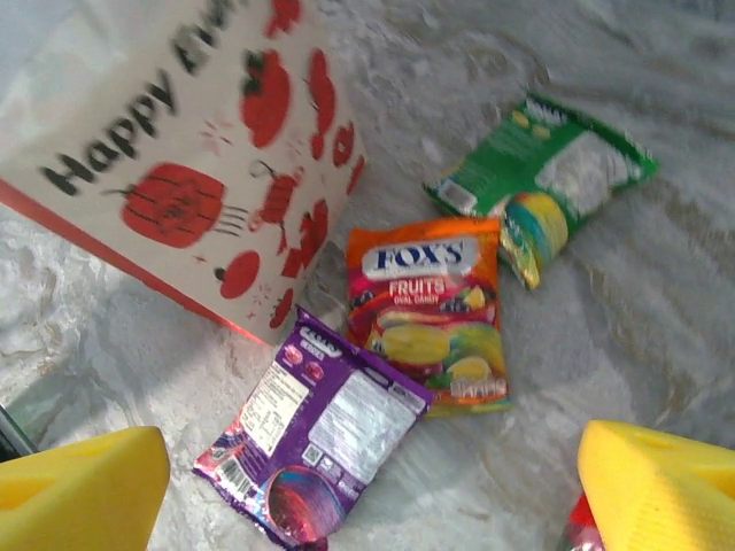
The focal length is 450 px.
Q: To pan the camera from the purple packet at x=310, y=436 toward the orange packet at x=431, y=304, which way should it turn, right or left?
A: right
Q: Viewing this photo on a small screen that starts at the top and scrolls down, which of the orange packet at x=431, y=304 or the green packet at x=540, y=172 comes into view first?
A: the green packet
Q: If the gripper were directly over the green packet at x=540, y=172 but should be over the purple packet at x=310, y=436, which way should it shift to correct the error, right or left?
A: left
